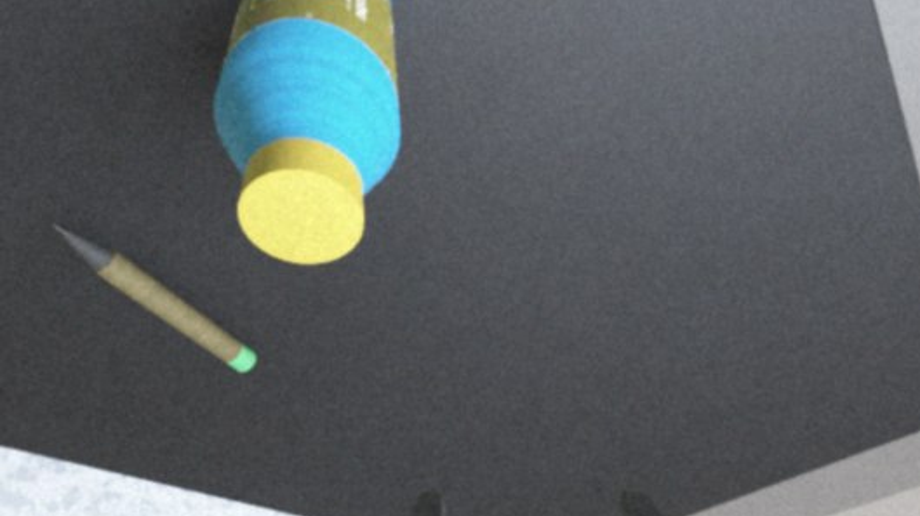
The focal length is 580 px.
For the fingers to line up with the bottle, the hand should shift 5.3 centimeters to the left.
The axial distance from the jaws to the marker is 19.3 centimeters.
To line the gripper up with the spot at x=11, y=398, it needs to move 32.8 centimeters to the left.
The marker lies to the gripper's left.
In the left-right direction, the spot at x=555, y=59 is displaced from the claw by 2.3 centimeters to the right.
